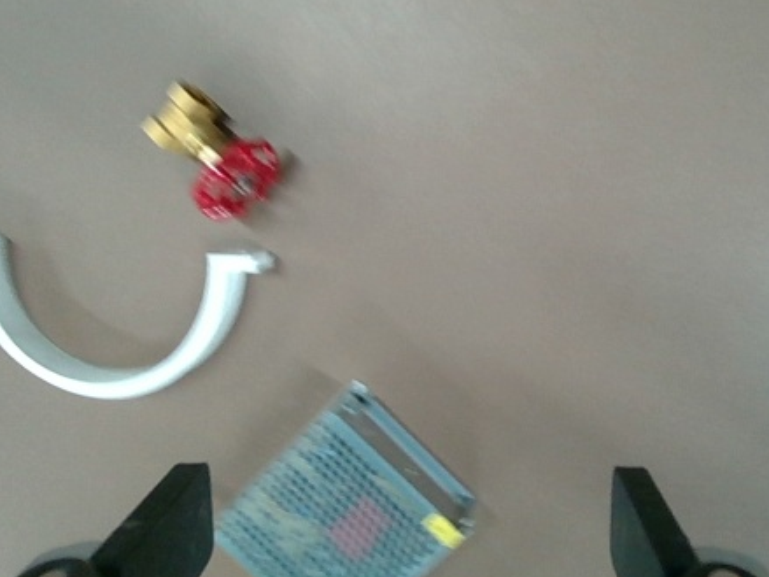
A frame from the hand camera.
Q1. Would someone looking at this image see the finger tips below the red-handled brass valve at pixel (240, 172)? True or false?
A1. True.

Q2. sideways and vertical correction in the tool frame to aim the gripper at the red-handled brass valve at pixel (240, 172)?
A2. It's 102 millimetres left and 84 millimetres up.

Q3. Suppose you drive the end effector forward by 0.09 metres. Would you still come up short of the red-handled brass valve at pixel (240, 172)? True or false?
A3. true

